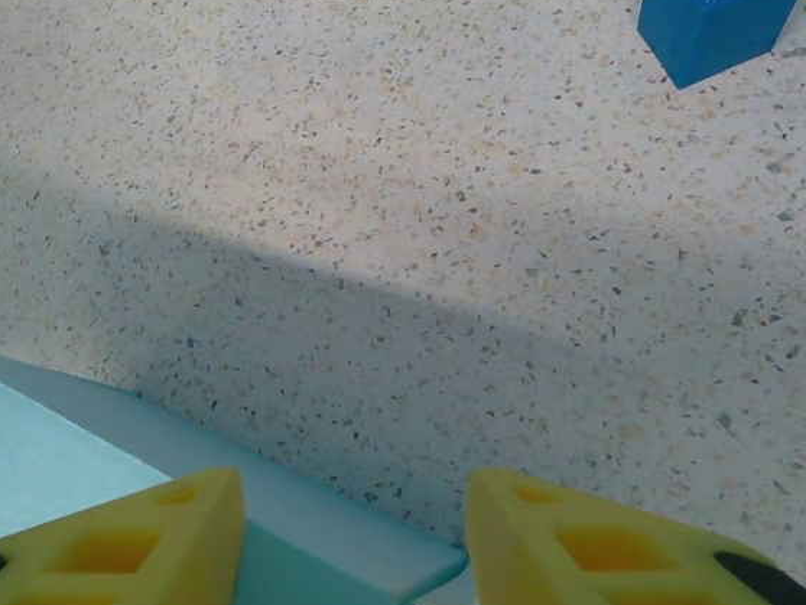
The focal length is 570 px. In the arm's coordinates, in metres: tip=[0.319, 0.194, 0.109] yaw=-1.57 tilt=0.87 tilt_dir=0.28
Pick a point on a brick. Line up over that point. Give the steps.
Brick: at (727, 7)
Spot straight below the gripper: (451, 499)
Gap right in the image: about 0.098 m
Gap up in the image: about 0.136 m
Image right, in the arm's axes = (cos(yaw), sin(yaw)) = (cos(-1.57), sin(-1.57)) = (0.001, -1.000)
Image up, in the arm's axes = (-sin(yaw), cos(yaw)) = (1.000, 0.001)
Move = gap right * image right + gap up * image up = 0.098 * (0.001, -1.000) + 0.136 * (1.000, 0.001) = (0.136, -0.098) m
New position = tip + move = (0.319, 0.194) + (0.136, -0.098) = (0.455, 0.096) m
Length of the move = sqrt(0.136^2 + (-0.098)^2) = 0.168 m
Lined up to begin with (within 0.02 m)? 0.168 >= 0.02, so no
